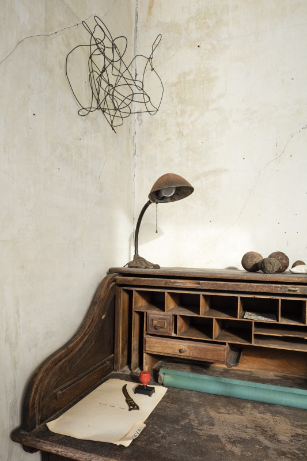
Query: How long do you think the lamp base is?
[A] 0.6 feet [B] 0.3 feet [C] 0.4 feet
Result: C
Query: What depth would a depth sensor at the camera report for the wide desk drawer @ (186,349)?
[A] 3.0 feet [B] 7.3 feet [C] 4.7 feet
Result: C
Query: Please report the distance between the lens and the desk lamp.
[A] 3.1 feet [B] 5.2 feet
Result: B
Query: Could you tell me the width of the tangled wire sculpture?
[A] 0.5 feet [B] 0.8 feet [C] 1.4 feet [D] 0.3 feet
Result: C
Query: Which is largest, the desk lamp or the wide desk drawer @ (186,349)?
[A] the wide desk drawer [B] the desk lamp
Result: B
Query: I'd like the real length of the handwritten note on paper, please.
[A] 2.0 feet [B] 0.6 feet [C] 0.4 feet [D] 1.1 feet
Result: D
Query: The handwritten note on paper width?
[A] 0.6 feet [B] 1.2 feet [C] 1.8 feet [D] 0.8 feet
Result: A
